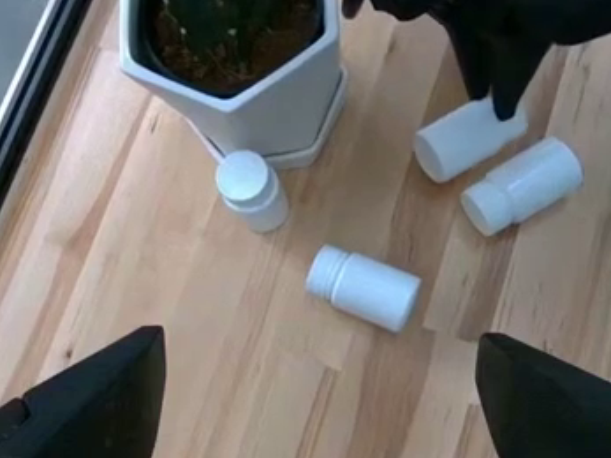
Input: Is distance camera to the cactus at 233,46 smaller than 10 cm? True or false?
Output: False.
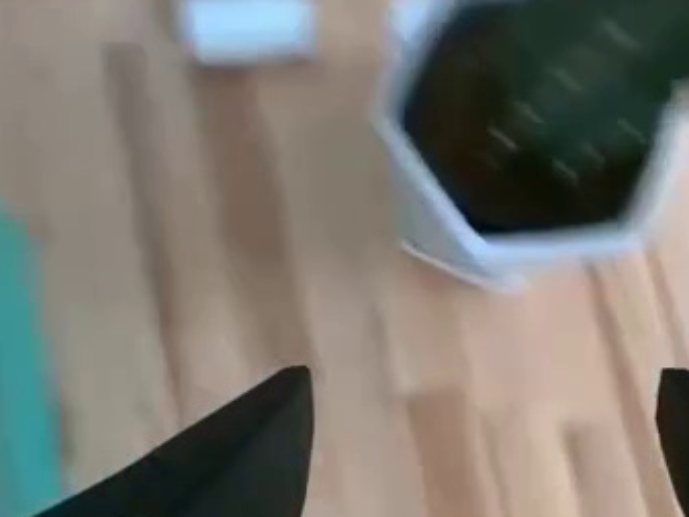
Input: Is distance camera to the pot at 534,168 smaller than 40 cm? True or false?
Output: True.
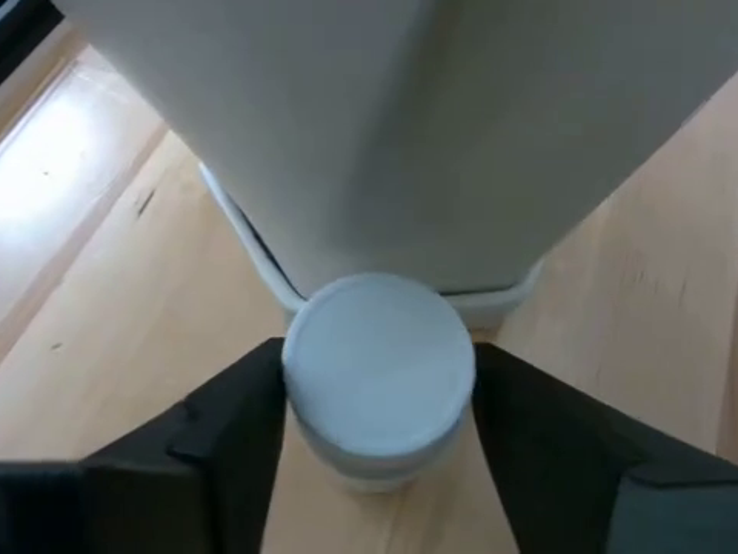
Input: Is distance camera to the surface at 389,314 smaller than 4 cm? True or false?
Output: False.
